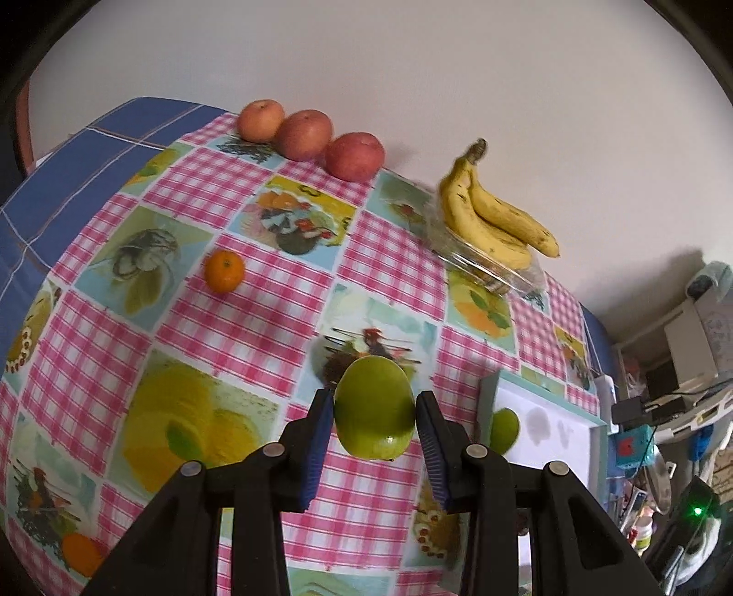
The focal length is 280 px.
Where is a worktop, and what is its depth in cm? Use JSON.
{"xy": [256, 321], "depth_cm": 21.8}
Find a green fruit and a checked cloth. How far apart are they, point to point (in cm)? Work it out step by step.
Green fruit: pixel (373, 407), depth: about 10.9 cm
Checked cloth: pixel (197, 197), depth: about 23.8 cm
Offset in the image plane: about 25.2 cm
Depth offset = 23.8 - 10.9 = 12.9 cm
Total distance = sqrt(offset in the image plane^2 + depth offset^2) = sqrt(25.2^2 + 12.9^2) = 28.3 cm
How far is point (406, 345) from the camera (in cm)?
26.7
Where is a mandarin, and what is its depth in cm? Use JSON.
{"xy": [224, 271], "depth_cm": 19.7}
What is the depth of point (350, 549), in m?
0.16
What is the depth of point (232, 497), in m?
0.06
